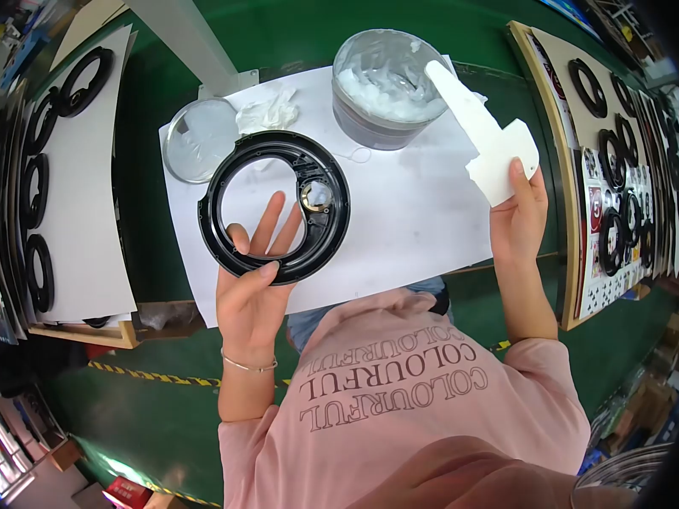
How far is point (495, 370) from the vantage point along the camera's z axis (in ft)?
0.67

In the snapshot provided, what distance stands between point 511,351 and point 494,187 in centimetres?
21.8

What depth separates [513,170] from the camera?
7.97 inches

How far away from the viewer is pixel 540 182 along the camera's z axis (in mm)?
210

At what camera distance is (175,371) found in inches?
43.49

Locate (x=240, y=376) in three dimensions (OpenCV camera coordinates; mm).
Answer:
(-113, 142, 263)

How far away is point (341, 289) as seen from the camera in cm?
34.6

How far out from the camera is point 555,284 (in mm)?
359

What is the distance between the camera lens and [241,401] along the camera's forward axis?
0.28 m

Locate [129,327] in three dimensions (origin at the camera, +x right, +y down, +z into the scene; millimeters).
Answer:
(-334, 119, 306)

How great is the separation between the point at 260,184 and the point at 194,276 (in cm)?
16.4

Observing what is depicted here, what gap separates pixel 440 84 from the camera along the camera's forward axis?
17.6cm

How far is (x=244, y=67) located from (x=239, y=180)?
64.3 cm

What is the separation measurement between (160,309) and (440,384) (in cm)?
94.2

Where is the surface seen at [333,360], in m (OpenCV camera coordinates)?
(-0.006, 0.113, 0.263)

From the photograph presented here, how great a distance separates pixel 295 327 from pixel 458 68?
565 millimetres

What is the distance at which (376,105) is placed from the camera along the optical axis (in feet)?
0.73

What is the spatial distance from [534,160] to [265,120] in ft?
1.02
